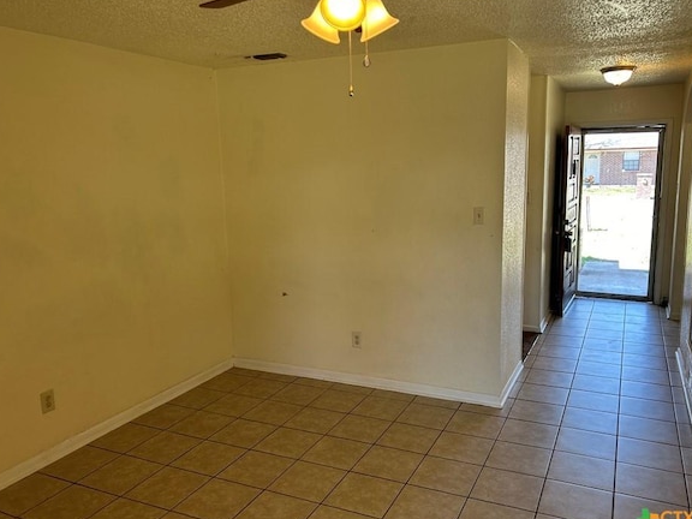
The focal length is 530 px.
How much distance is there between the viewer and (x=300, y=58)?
3.54 m

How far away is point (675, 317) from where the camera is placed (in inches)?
199

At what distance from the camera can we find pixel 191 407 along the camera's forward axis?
11.7ft

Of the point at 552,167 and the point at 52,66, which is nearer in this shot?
the point at 52,66

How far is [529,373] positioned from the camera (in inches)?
156

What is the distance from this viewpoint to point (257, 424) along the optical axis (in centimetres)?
331

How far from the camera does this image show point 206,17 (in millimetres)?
2559

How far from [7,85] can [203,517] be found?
88.0 inches

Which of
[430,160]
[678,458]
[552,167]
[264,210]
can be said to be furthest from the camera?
[552,167]

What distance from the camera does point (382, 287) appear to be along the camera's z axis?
3642 mm

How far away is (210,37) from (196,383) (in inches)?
93.3

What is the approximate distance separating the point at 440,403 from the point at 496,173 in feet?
5.02

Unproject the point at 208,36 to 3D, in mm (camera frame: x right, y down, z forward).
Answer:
(-747, -1213, 2916)

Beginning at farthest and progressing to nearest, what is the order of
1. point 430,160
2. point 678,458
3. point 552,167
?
point 552,167
point 430,160
point 678,458

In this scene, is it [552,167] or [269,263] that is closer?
[269,263]

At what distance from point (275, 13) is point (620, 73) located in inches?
112

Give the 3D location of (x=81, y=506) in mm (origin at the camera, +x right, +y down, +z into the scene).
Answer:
(-1240, 1157, 2539)

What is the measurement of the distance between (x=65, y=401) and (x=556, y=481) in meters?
2.63

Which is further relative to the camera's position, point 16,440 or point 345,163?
point 345,163

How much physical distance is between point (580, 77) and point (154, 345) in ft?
13.4

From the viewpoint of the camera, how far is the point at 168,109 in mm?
3534

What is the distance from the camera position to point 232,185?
13.2 ft

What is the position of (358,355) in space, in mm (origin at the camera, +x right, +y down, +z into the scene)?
(92, 684, 3817)
